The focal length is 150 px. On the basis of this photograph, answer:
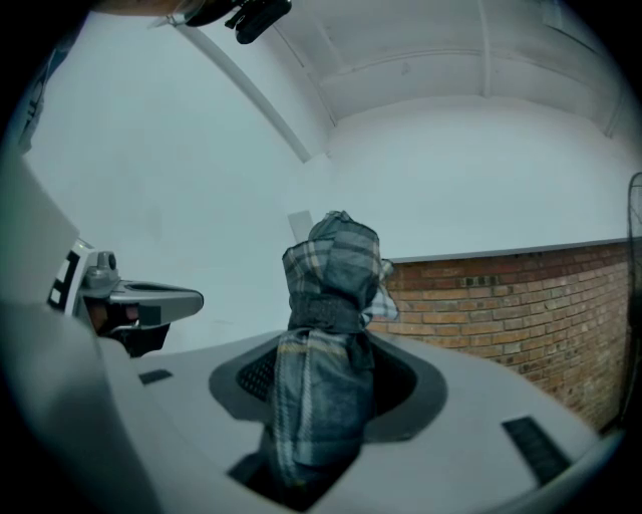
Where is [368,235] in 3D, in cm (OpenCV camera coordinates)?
(3.0, -1.4, 10.4)

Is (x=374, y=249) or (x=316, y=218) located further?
(x=316, y=218)

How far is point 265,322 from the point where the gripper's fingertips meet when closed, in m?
0.645

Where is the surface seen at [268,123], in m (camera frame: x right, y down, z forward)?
(-0.352, -0.796, 0.711)

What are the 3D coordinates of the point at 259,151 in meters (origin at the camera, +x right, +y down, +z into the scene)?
(-0.352, -0.548, 0.662)

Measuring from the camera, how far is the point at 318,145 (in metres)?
1.102

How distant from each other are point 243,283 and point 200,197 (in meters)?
0.367

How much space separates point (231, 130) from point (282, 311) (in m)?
0.922

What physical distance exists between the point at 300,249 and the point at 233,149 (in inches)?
29.58

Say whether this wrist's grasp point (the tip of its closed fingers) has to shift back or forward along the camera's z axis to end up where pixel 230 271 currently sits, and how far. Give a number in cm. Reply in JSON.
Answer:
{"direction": "forward", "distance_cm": 41.3}

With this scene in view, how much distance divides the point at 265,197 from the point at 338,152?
0.876m

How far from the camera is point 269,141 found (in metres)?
0.725

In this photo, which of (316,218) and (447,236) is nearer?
(447,236)

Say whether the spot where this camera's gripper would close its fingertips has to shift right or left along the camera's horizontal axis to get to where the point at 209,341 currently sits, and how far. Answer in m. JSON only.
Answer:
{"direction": "left", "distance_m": 0.397}

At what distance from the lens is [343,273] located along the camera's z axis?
0.310 ft

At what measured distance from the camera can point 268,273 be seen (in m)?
0.685

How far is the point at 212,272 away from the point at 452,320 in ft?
3.469

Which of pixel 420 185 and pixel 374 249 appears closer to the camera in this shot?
pixel 374 249

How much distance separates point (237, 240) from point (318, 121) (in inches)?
53.43

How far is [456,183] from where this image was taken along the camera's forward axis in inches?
24.62

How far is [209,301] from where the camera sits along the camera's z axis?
1.419 feet

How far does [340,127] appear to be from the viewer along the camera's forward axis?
1333 millimetres

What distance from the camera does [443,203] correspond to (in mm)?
637

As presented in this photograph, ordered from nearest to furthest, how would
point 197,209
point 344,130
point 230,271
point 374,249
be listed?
point 374,249 → point 197,209 → point 230,271 → point 344,130

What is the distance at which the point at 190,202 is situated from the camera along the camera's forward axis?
1.290 feet

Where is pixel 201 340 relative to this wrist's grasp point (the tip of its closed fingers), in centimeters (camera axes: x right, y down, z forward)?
(-41.1, 23.1, 27.2)

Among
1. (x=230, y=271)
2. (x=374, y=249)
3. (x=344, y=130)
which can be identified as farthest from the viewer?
(x=344, y=130)
